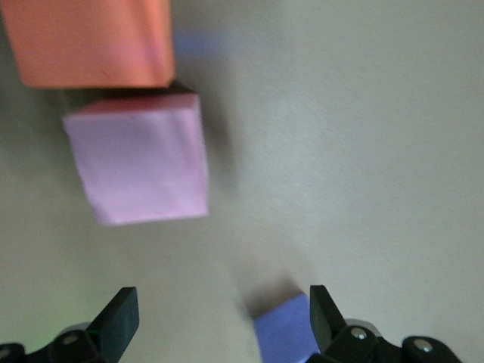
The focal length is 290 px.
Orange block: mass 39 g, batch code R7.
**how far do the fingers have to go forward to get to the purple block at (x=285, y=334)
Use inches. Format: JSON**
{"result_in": 3.2}

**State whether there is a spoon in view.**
No, there is no spoon in view.

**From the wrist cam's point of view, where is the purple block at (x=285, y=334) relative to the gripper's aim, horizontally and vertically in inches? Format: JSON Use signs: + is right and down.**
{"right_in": 1.9, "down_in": 3.3}

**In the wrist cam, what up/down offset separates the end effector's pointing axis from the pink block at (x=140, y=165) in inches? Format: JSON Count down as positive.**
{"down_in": -2.7}

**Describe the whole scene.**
Three blocks sit on a plain greyish surface: an orange one at the top left, a pinkish-purple one just below it, and a blue one at the bottom. Two dark gripper fingers reach in from the bottom edge, and the right one partly covers the blue block.

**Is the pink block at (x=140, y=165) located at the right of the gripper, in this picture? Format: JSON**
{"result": false}

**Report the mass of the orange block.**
The orange block has a mass of 39 g.

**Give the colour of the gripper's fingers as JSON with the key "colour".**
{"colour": "black"}

